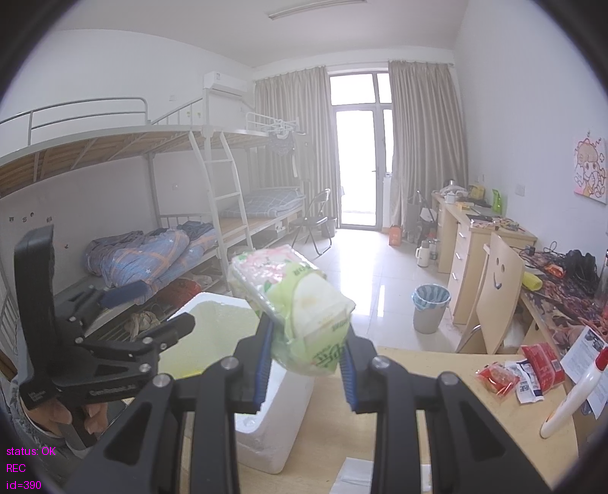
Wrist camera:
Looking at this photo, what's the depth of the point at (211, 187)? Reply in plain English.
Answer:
Its depth is about 5.2 ft.
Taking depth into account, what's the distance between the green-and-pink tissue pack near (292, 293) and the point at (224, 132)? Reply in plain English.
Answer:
Around 7.0 ft.
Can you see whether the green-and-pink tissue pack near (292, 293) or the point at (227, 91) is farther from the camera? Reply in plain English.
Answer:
The more distant is the point at (227, 91).
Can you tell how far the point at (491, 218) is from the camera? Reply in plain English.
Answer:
Estimated at 4.3 ft.
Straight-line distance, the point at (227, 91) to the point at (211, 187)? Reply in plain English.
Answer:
Just about 7.4 ft.
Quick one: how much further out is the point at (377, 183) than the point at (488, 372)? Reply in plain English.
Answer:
Roughly 9.9 ft.
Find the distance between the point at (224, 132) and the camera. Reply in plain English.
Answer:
Roughly 5.8 ft from the viewpoint.
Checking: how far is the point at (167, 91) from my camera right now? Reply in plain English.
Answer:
Depth: 6.1 ft.
